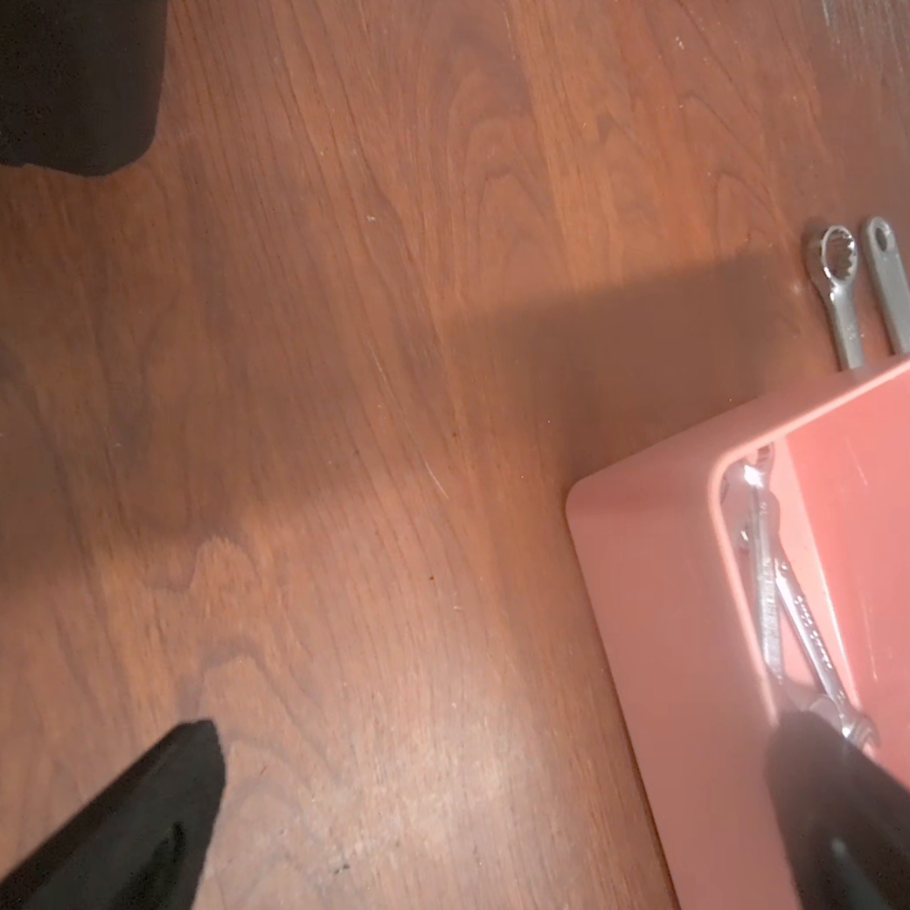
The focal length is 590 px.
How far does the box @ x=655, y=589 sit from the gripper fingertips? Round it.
4 in
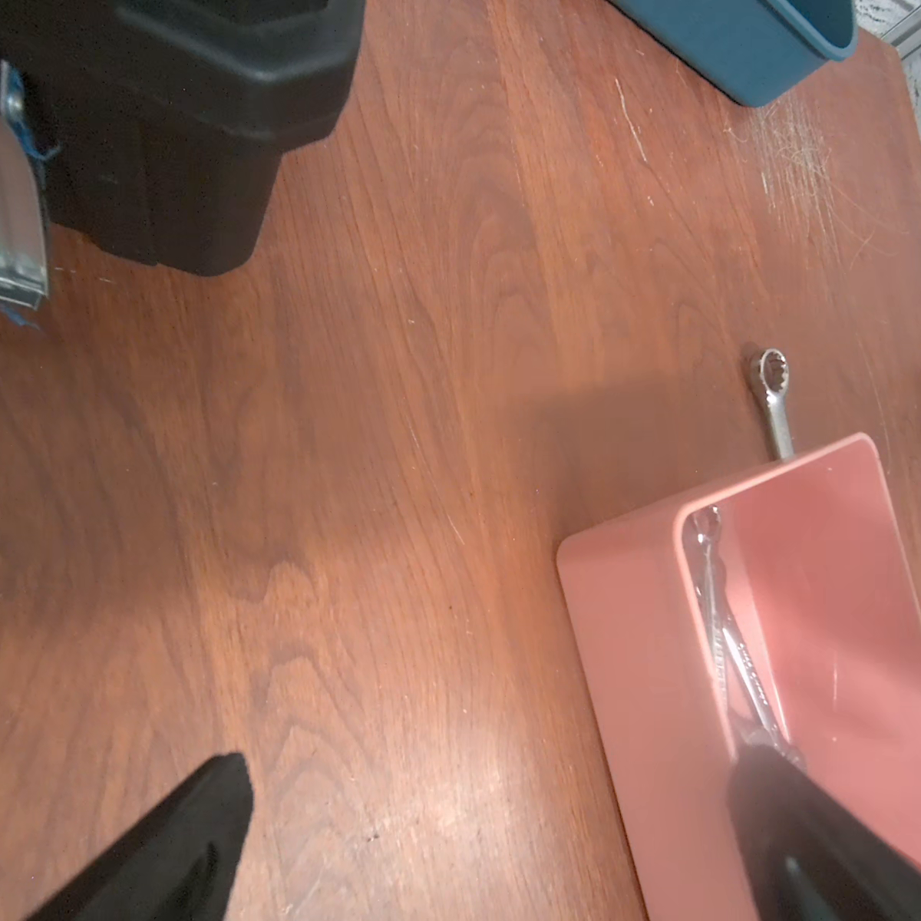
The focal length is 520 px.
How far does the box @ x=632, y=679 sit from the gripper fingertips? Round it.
5 in
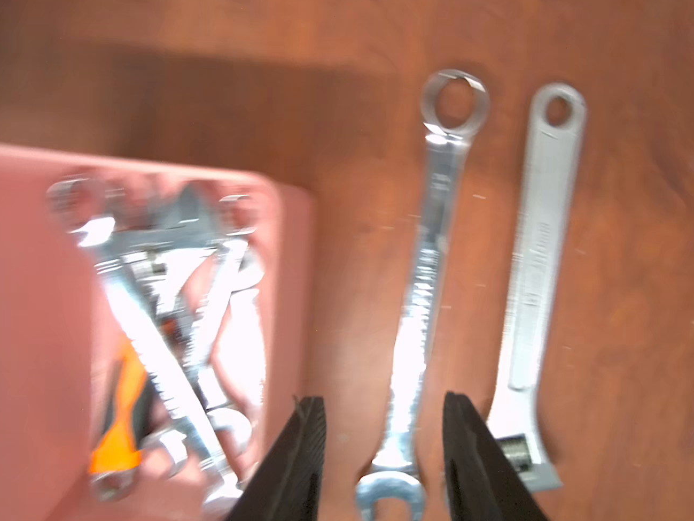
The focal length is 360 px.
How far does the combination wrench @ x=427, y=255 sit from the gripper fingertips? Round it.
5 in
